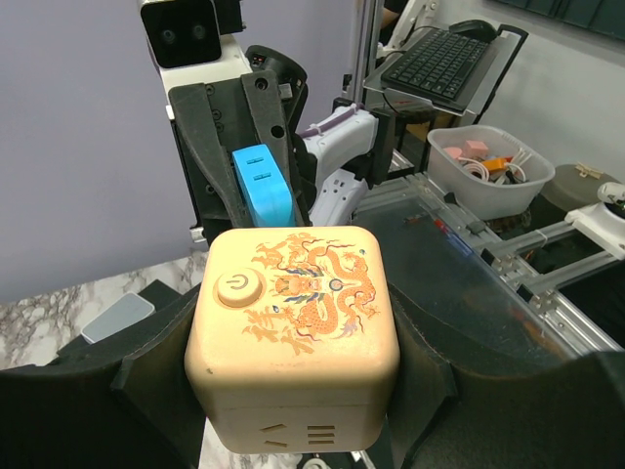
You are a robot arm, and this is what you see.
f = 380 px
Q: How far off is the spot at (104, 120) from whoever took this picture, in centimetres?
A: I'd estimate 60.6 cm.
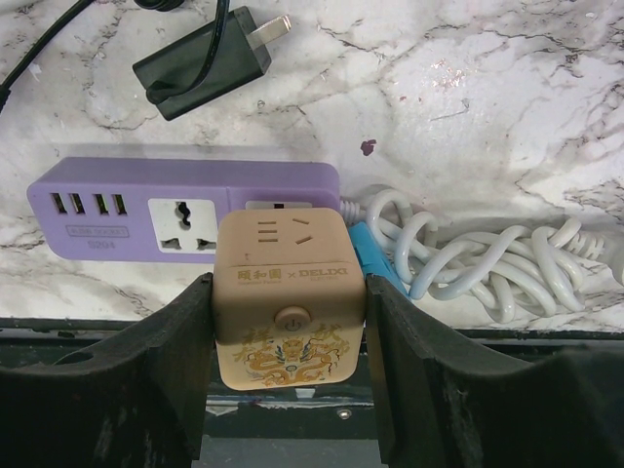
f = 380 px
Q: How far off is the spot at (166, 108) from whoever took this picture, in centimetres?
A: I'd estimate 16.2 cm.
